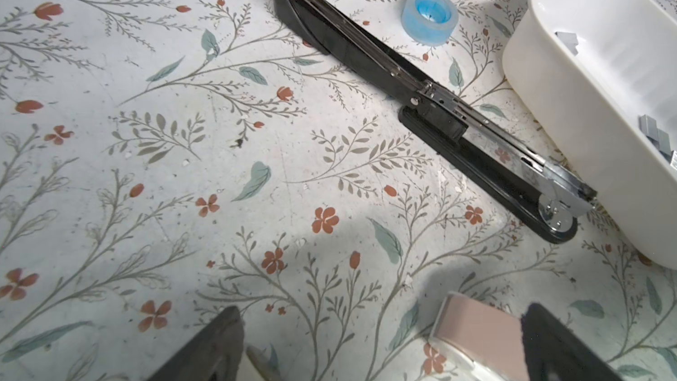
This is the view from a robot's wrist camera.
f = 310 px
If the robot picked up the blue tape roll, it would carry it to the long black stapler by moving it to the right in the frame.
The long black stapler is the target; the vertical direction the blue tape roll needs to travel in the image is down.
